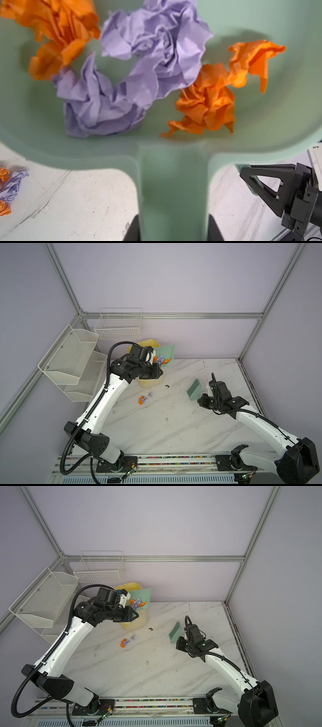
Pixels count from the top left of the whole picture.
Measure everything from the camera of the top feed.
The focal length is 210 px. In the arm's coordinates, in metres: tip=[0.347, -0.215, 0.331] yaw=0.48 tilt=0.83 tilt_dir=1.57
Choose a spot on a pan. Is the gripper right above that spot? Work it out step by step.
Pan: at (282, 10)
Where the gripper would land: (173, 229)
Error right in the picture ≈ 0.036 m
Error up in the picture ≈ 0.092 m
Picture right, in the arm's axes = (cos(yaw), sin(yaw)) = (cos(0.48), sin(0.48)) = (0.887, 0.462)
Picture up, in the arm's axes = (-sin(yaw), cos(yaw)) = (-0.462, 0.887)
Move = error right × picture right + error up × picture up = 0.036 × (0.887, 0.462) + 0.092 × (-0.462, 0.887) = (-0.011, 0.098) m
New position = tip + move = (0.347, -0.215) + (-0.011, 0.098) = (0.336, -0.117) m
Length of the move = √((-0.011)² + 0.098²) = 0.099 m
Lined up (within 0.02 m)? 0.099 ≥ 0.02, so no
